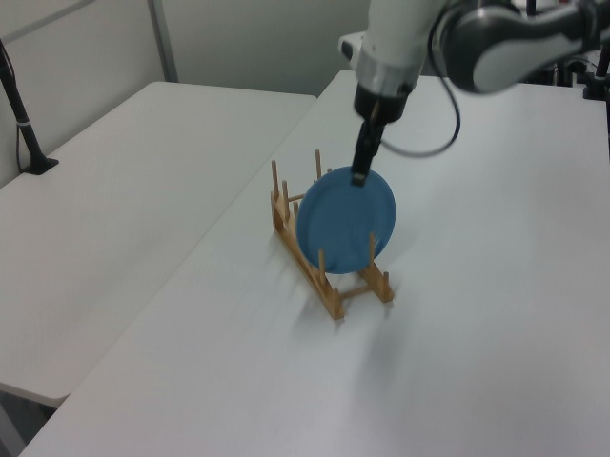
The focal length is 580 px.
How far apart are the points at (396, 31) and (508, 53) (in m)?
0.138
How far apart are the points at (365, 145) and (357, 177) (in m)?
0.075
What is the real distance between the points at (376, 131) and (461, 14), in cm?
20.7
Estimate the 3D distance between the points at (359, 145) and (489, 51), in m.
0.231
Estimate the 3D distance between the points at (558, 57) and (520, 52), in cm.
5.9
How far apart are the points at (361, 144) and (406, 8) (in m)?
0.200
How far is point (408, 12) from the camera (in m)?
0.696
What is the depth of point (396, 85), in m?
0.775
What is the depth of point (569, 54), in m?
0.688
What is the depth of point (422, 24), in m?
0.711
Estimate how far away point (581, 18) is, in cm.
65.6
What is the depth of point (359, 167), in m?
0.862
